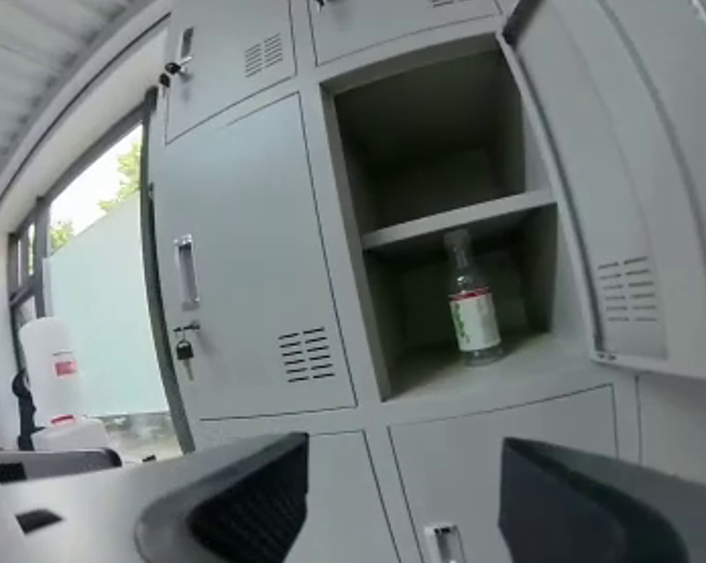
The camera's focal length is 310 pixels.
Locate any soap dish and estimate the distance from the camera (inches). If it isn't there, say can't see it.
can't see it
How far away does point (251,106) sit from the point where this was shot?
16.4 inches.
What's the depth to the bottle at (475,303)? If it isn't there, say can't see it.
15.7 inches.
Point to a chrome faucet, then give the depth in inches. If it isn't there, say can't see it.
can't see it
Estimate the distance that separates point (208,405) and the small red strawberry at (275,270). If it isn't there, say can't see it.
can't see it
